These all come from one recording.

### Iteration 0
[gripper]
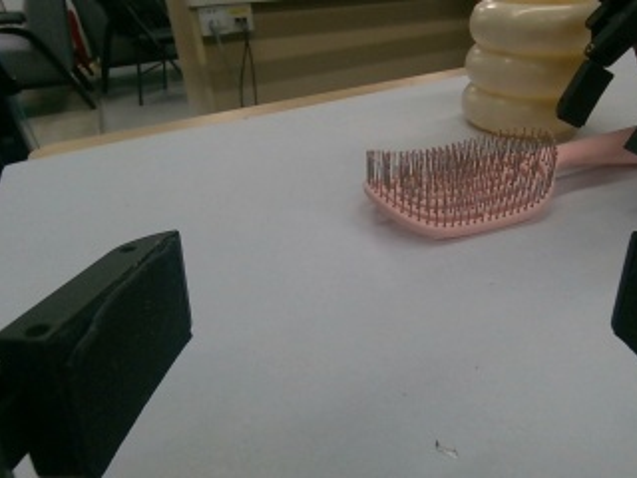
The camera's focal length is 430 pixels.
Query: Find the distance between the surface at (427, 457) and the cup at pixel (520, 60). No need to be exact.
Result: My estimate is 30 cm.
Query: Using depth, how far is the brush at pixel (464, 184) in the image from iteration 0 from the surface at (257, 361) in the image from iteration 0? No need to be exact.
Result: About 16 cm.
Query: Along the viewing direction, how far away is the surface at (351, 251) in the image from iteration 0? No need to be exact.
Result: The camera is 24 cm from the surface at (351, 251) in the image from iteration 0.

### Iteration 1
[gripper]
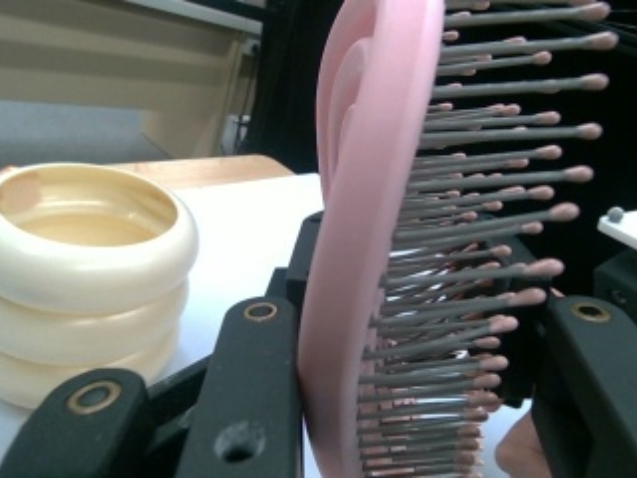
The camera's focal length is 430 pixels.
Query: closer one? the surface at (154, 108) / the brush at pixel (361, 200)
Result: The brush at pixel (361, 200).
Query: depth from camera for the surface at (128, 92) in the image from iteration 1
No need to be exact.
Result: Estimated at 156 cm.
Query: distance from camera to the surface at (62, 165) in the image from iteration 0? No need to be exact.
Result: 38 cm, roughly.

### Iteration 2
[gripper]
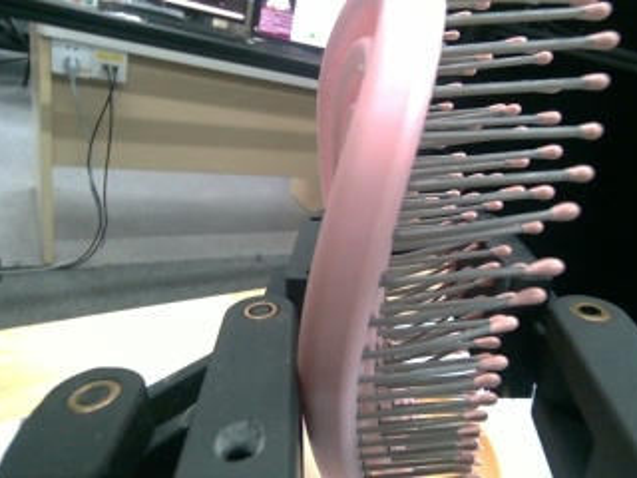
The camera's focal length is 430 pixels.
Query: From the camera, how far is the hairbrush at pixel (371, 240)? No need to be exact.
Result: It's roughly 6 cm from the lens.
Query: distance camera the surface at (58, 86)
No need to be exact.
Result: The camera is 120 cm from the surface at (58, 86).
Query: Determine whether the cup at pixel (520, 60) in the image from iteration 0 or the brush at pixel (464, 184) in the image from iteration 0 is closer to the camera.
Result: The closer one is the brush.
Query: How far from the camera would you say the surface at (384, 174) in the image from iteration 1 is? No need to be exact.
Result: I'd say 6 cm.
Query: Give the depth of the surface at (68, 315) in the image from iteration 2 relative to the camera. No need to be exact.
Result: Its depth is about 128 cm.
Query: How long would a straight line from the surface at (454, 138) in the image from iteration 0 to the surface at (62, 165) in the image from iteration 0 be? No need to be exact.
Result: About 33 cm apart.
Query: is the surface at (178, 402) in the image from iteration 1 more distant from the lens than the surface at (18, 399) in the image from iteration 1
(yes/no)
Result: No.
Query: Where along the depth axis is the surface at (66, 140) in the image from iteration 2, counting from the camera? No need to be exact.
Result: 128 cm, roughly.
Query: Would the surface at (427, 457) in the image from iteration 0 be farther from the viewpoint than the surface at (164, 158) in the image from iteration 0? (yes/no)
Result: No.
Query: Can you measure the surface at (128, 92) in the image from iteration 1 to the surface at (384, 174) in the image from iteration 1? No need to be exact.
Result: 172 cm or so.
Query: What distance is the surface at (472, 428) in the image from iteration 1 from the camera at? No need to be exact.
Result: That's 8 cm.
